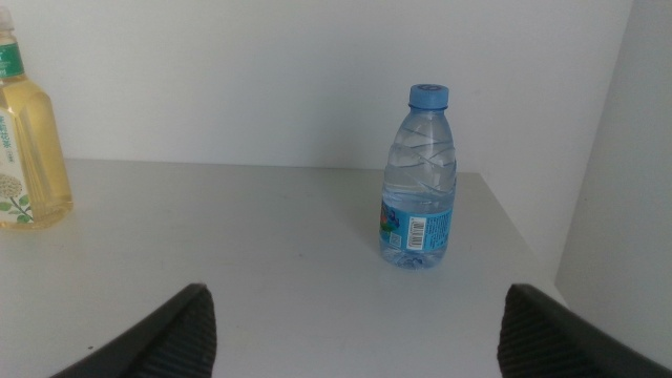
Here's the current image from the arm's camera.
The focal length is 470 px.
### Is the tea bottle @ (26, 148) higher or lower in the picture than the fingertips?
Higher.

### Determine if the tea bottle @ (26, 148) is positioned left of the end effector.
Yep.

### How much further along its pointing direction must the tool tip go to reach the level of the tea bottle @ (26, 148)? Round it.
Approx. 33 cm.

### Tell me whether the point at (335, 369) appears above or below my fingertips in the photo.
Below.

